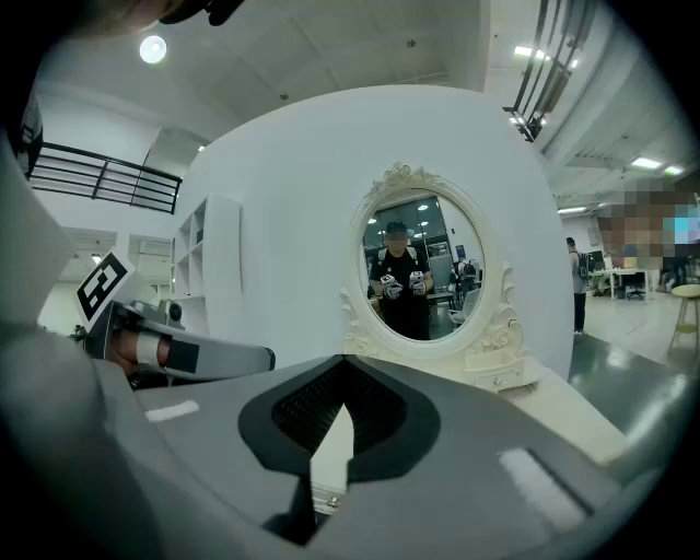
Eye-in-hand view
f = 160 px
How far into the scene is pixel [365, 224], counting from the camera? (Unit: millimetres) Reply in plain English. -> The depth is 625mm.
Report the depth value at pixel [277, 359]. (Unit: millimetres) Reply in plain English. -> That's 846mm.
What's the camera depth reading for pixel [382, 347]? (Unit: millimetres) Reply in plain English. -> Roughly 582mm from the viewpoint.
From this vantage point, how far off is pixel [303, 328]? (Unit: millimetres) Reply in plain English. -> It's about 760mm away.
